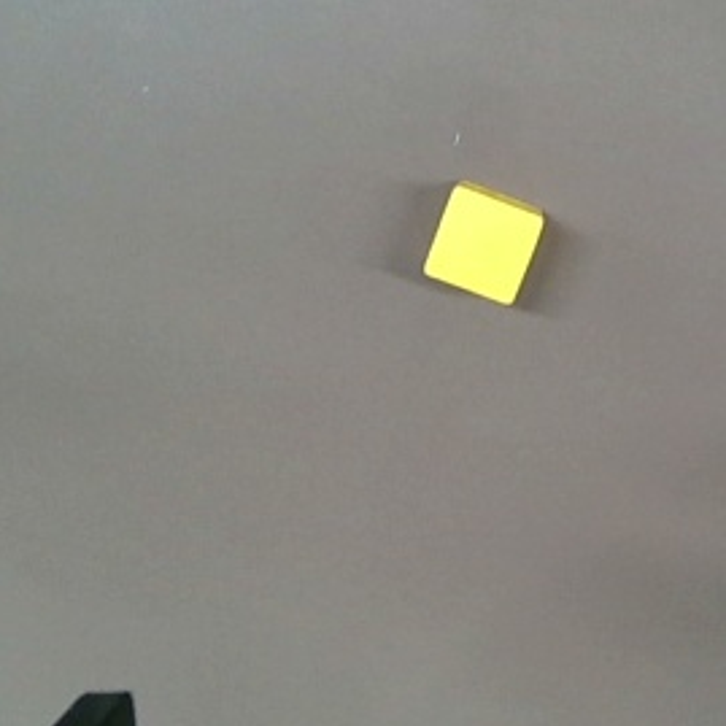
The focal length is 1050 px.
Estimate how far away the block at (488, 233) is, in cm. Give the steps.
Actual size ≈ 5.1 cm
Opposite edges: (468, 289), (502, 195)
Size in the image = √((502 - 468)² + (289 - 195)²) = 100 px
Distance = focal length · actual size / size in the image = 1050 · 5.1 / 100 = 53.5 cm
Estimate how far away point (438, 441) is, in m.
0.61
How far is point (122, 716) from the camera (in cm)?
14.7
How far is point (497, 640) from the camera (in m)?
0.64
